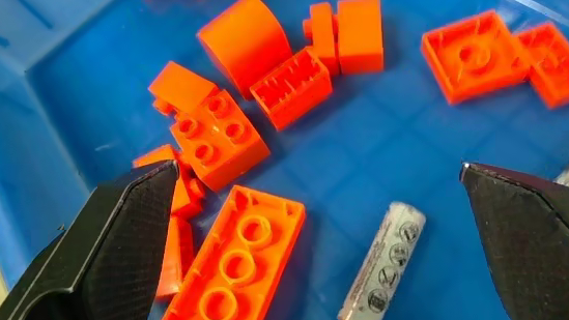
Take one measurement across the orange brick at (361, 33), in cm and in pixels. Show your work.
True size ≈ 1.9 cm
Opposite edges: (338, 35), (382, 33)
Size in pixels = √((382 − 338)² + (35 − 33)²) = 44 px
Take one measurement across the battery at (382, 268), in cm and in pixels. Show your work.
True size ≈ 1.3 cm
Opposite edges: (365, 260), (400, 277)
Size in pixels = √((400 − 365)² + (277 − 260)²) = 39 px
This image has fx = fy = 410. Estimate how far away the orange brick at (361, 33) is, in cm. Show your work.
Distance = focal length × true size / size in pixels = 410 × 1.9 / 44 = 17.7 cm
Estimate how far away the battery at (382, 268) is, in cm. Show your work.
Distance = focal length × true size / size in pixels = 410 × 1.3 / 39 = 13.7 cm
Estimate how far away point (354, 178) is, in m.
0.169
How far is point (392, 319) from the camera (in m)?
0.142
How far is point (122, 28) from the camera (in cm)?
24.1
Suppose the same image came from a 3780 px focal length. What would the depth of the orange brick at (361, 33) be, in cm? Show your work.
Distance = focal length × true size / size in pixels = 3780 × 1.9 / 44 = 163.2 cm
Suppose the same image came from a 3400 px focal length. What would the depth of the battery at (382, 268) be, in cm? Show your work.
Distance = focal length × true size / size in pixels = 3400 × 1.3 / 39 = 113.3 cm
